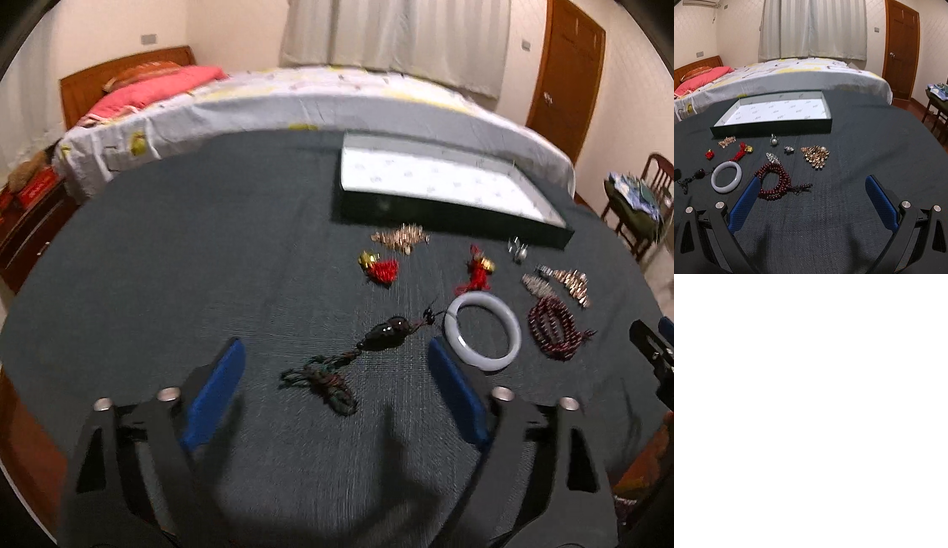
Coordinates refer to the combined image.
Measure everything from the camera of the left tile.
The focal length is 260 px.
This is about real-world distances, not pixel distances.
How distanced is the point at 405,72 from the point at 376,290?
1.94 m

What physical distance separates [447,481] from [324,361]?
11.4 cm

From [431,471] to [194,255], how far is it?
0.852 ft

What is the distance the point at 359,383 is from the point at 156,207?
0.33 metres

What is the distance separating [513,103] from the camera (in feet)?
4.73

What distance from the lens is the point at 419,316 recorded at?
0.626 ft

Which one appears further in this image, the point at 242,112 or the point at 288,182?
the point at 242,112

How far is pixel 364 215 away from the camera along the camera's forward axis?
262mm

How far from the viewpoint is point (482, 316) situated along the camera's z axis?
193mm

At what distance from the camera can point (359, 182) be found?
0.33 metres

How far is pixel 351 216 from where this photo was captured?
10.39 inches

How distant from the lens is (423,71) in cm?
136.7

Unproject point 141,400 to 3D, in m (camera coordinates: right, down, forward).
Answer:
(-0.137, 0.089, 0.126)

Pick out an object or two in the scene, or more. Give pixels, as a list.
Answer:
- pale bangle (482,333)
- knotted cord (380,335)
- dark red bead string (554,333)

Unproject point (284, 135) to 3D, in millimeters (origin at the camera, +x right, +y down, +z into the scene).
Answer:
(-112, -293, 491)

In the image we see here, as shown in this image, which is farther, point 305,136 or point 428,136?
point 428,136

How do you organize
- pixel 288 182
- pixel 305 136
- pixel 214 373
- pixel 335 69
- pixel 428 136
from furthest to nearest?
pixel 335 69 → pixel 428 136 → pixel 305 136 → pixel 288 182 → pixel 214 373

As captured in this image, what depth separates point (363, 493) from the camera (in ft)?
0.35
